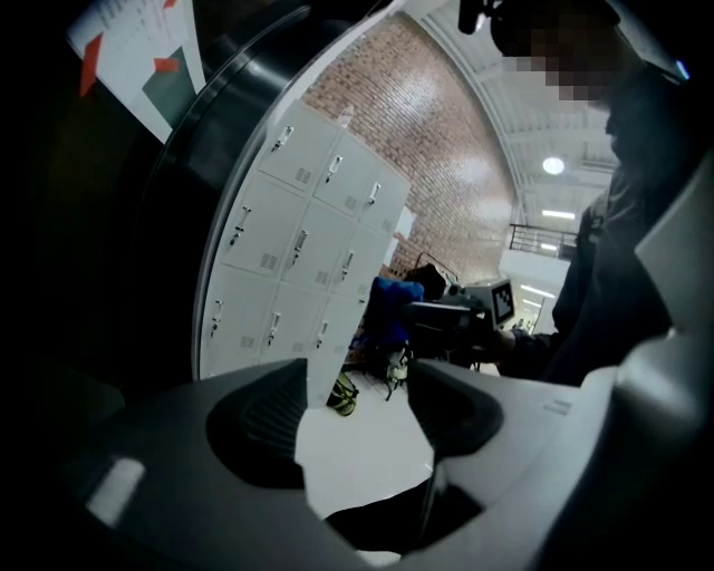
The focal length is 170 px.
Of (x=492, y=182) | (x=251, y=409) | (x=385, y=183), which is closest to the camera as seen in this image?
(x=251, y=409)

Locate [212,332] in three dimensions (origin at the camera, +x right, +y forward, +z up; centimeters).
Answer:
(-64.5, 59.8, -21.8)

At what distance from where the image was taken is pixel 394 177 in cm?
89.7

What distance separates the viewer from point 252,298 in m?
0.67

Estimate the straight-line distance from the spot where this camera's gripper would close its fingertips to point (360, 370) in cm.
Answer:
166.4

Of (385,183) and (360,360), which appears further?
(360,360)

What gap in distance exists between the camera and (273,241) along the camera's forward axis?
0.66 metres

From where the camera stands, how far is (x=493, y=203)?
105.90 inches

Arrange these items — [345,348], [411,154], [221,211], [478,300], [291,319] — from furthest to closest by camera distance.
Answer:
[411,154], [345,348], [291,319], [221,211], [478,300]

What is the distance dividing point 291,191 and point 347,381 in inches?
51.42

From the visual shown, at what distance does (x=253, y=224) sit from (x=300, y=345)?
0.63 meters

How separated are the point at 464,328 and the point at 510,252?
4159mm

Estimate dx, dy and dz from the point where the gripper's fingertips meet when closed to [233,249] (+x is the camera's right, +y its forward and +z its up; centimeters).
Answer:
(-50.8, 47.4, 19.4)

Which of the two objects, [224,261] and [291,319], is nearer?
[224,261]

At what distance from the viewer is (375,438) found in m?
0.87

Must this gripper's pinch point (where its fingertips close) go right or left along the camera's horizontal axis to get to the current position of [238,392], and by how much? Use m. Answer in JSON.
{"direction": "left", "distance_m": 0.049}

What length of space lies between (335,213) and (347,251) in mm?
200

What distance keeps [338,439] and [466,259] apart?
2.88 meters

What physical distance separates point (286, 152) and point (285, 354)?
38.09 inches

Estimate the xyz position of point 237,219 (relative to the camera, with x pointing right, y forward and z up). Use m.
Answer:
(-0.479, 0.563, 0.258)

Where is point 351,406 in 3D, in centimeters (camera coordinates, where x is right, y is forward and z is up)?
(-4.1, 103.2, -86.3)

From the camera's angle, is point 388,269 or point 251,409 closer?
point 251,409

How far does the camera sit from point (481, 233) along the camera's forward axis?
102.25 inches

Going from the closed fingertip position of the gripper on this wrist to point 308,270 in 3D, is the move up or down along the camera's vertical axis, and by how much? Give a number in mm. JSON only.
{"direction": "up", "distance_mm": 118}

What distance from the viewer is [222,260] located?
569 mm

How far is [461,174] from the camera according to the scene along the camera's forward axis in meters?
2.01

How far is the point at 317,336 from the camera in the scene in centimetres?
88.4
